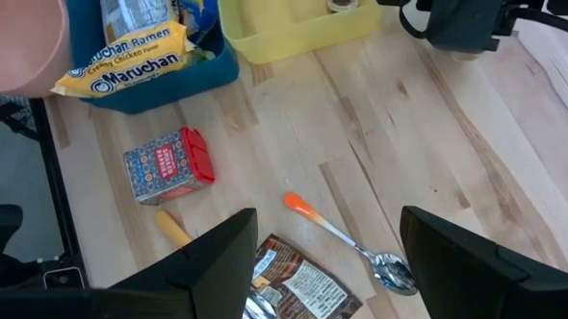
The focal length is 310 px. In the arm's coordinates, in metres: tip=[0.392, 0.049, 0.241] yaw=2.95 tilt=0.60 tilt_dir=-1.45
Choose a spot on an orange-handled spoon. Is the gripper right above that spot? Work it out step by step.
Orange-handled spoon: at (347, 243)
Where the gripper would land: (362, 231)
Error right in the picture: about -0.017 m
Error up in the picture: about -0.012 m
Picture right, in the arm's axes = (cos(yaw), sin(yaw)) = (cos(2.95), sin(2.95)) = (-0.982, 0.190)
Picture up, in the arm's axes = (-sin(yaw), cos(yaw)) = (-0.190, -0.982)
Move = error right * picture right + error up * picture up = -0.017 * (-0.982, 0.190) + (-0.012) * (-0.190, -0.982) = (0.019, 0.009) m
Target = tip + move = (0.392, 0.049) + (0.019, 0.009) = (0.411, 0.058) m
Distance to move = sqrt(0.019^2 + 0.009^2) = 0.021 m
Lined up (within 0.02 m)? 0.021 >= 0.02, so no
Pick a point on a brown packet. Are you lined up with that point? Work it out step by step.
Brown packet: at (306, 289)
Where the gripper would land: (362, 231)
Error right in the picture: about -0.062 m
Error up in the picture: about -0.061 m
Picture right, in the arm's axes = (cos(yaw), sin(yaw)) = (cos(2.95), sin(2.95)) = (-0.982, 0.190)
Picture up, in the arm's axes = (-sin(yaw), cos(yaw)) = (-0.190, -0.982)
Move = error right * picture right + error up * picture up = -0.062 * (-0.982, 0.190) + (-0.061) * (-0.190, -0.982) = (0.072, 0.048) m
Target = tip + move = (0.392, 0.049) + (0.072, 0.048) = (0.464, 0.097) m
Distance to move = sqrt(0.072^2 + 0.048^2) = 0.087 m
Lined up (within 0.02 m)? 0.087 >= 0.02, so no
